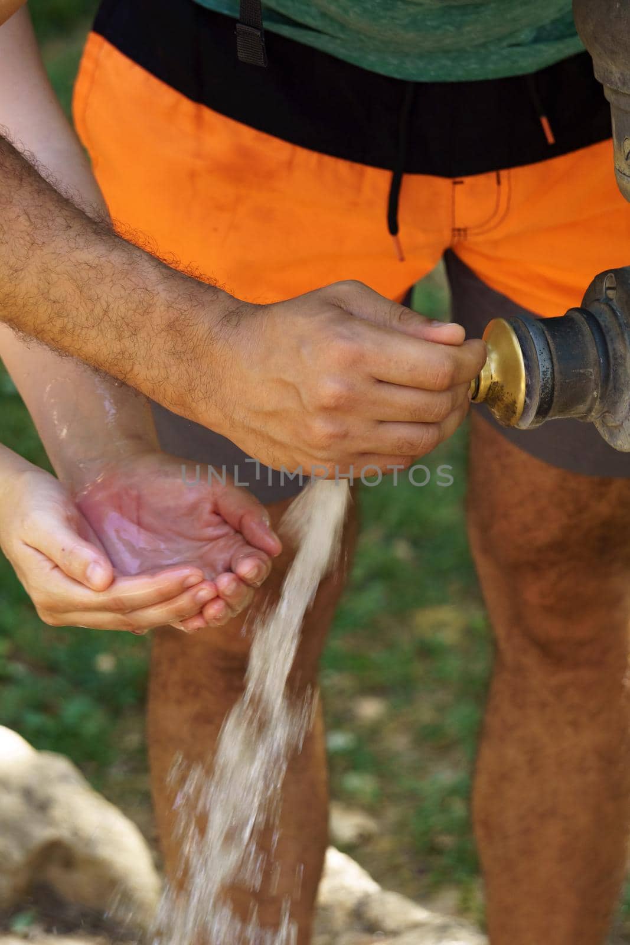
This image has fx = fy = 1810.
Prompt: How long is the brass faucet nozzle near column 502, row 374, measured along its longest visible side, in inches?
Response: 1.8 in.

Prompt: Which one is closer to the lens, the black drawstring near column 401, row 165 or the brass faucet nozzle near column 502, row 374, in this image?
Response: The brass faucet nozzle.

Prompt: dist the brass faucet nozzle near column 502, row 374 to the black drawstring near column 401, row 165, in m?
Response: 0.197 m.

